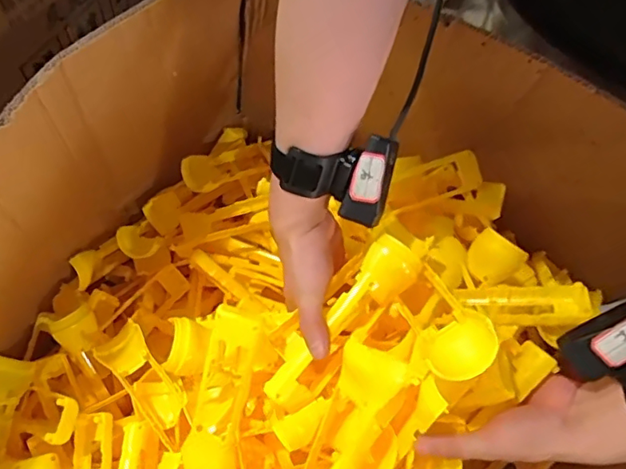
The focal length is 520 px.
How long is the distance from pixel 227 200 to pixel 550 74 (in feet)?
1.356

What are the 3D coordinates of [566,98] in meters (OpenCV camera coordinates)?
(0.214, -0.116, 0.485)

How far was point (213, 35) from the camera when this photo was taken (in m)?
0.530

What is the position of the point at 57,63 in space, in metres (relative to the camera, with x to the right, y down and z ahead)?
(-0.203, -0.136, 0.395)

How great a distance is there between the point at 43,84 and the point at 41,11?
28.5 centimetres

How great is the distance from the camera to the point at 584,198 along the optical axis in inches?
21.14

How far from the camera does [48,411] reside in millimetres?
531

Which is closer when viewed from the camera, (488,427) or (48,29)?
(488,427)

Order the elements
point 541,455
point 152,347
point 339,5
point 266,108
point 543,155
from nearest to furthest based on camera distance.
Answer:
1. point 339,5
2. point 541,455
3. point 543,155
4. point 152,347
5. point 266,108

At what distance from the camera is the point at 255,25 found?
54.0 centimetres

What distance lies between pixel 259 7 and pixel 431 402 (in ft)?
1.295

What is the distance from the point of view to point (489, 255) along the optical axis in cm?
53.2

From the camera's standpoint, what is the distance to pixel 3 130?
374 mm

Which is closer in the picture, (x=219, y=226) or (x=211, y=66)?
(x=211, y=66)

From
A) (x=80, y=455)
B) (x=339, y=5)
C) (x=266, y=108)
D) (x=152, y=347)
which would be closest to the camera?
(x=339, y=5)

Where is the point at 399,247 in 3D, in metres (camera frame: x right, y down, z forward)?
(0.068, 0.011, 0.435)

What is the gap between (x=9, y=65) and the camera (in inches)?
23.60

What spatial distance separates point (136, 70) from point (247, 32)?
138mm

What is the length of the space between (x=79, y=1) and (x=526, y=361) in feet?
2.174

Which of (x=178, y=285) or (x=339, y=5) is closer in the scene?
(x=339, y=5)

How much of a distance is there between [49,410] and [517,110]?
56.5cm

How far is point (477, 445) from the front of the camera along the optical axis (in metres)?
0.413

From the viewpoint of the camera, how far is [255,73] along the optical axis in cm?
61.1
